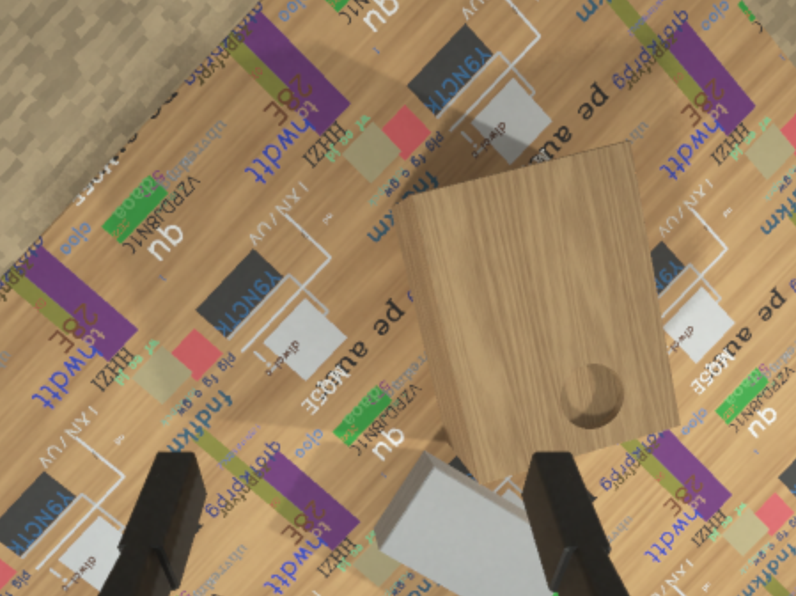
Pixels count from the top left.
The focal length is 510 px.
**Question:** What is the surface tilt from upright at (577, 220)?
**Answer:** Roughly 90 degrees

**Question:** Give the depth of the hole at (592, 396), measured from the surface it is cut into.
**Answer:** Roughly 0.5 centimetres

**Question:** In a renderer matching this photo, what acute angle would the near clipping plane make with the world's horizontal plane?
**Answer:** Roughly 11 degrees

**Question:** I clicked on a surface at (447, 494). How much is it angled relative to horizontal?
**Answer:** Roughly 0 degrees

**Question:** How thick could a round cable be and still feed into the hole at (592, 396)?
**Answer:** Roughly 3.3 centimetres

